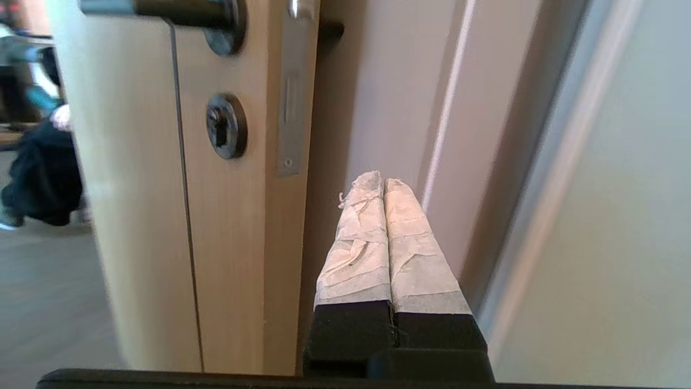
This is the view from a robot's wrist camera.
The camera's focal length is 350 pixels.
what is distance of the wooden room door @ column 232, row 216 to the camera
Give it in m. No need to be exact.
0.33 metres.
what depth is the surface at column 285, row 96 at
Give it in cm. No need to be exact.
26 centimetres.
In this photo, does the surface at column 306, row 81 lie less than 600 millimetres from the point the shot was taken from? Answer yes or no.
Yes.
